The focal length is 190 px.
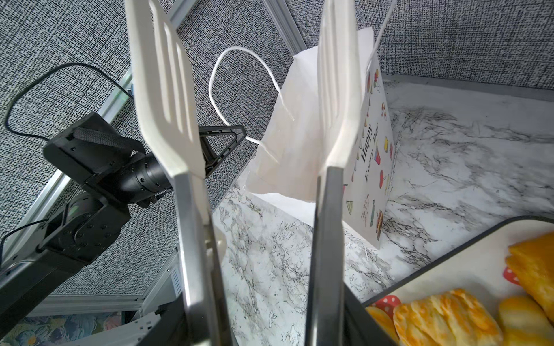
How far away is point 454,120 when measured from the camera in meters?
0.380

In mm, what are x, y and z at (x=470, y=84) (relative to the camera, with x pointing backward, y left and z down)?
(-394, -411, -156)

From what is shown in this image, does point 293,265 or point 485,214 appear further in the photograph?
point 293,265

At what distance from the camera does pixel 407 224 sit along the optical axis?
1.165ft

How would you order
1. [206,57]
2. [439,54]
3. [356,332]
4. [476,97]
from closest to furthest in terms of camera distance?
[356,332] → [476,97] → [439,54] → [206,57]

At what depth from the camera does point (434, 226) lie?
33.2 cm

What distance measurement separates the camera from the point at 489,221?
0.299m

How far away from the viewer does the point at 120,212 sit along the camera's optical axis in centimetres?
25.5

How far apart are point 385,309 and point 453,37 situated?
489 millimetres

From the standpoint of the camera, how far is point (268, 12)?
595 mm

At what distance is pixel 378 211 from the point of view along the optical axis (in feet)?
1.114

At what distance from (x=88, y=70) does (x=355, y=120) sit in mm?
579

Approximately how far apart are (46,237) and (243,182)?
47.2 centimetres

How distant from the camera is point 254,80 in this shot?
652mm

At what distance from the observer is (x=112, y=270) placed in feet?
2.045

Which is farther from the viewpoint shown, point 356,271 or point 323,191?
point 356,271

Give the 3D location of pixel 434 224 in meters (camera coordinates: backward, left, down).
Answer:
(-0.334, -0.286, 0.093)

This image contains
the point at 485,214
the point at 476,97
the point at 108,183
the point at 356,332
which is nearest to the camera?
the point at 356,332

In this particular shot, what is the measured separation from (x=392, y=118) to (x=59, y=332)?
1.043 meters

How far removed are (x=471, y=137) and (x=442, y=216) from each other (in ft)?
0.494

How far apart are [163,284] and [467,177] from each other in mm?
876

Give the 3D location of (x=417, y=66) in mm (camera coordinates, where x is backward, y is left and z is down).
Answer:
(-463, -357, -225)

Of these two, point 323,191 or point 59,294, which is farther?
point 59,294
